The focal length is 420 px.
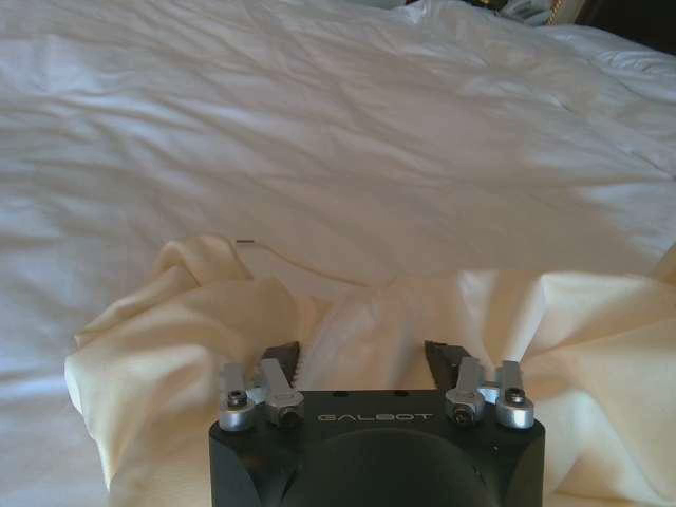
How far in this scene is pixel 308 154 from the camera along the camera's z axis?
0.46m

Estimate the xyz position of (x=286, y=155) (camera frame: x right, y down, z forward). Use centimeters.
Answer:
(-5.7, -11.2, 44.8)

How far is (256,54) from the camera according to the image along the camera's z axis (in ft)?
2.20

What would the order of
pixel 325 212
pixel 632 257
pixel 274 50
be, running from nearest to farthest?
pixel 325 212
pixel 632 257
pixel 274 50

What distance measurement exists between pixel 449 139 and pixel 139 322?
518 millimetres

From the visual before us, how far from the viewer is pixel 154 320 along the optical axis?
0.20m

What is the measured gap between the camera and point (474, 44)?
118.5cm

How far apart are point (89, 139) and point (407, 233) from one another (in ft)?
1.00

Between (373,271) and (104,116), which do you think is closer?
(373,271)

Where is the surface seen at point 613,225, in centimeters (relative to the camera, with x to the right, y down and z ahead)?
(33.1, -4.1, 50.1)

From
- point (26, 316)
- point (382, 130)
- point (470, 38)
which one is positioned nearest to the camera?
point (26, 316)

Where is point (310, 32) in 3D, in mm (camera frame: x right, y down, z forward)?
(-66, -499, 908)

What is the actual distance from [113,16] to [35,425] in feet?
2.30

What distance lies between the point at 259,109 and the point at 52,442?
41.3 centimetres

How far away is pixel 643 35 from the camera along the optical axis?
171.8cm

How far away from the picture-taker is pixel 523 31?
4.443ft

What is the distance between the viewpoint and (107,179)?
1.122 ft

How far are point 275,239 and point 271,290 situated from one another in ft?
0.34

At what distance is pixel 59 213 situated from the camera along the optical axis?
0.29 meters

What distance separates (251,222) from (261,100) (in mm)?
241

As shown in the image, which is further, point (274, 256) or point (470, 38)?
point (470, 38)

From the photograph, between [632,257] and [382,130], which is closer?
[632,257]

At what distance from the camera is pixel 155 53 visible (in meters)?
0.56
